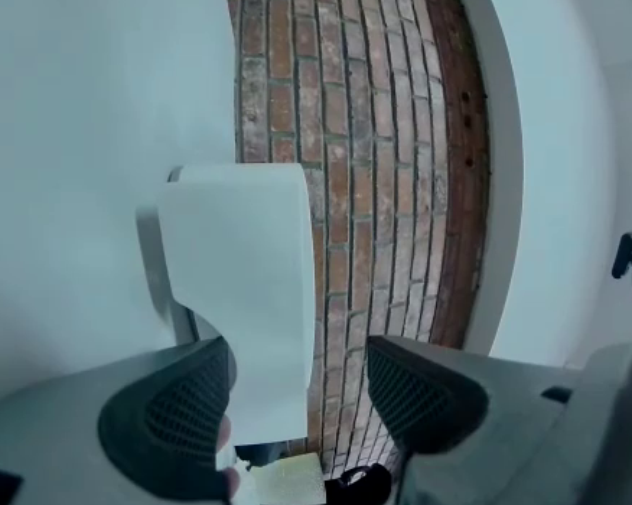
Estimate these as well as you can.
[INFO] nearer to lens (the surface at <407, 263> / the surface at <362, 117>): The surface at <362, 117>.
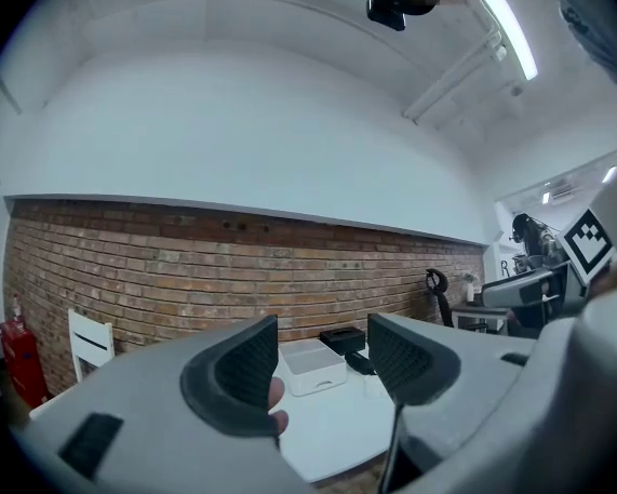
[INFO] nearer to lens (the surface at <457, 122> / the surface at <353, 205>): The surface at <353, 205>.
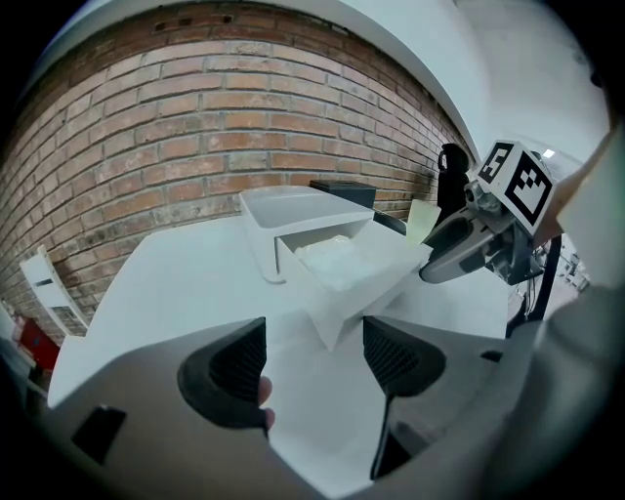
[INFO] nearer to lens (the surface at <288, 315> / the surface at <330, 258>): The surface at <288, 315>.
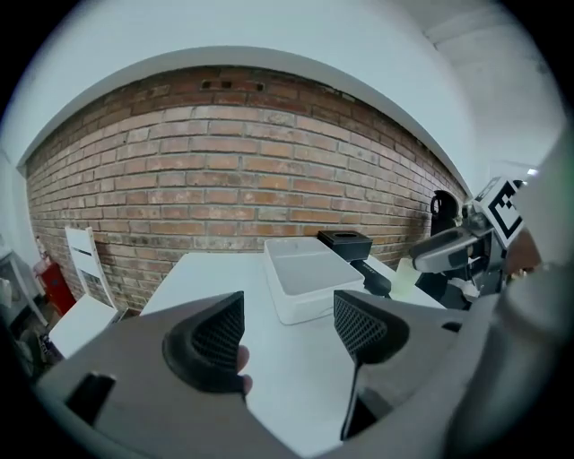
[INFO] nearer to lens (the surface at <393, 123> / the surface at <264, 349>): The surface at <264, 349>.
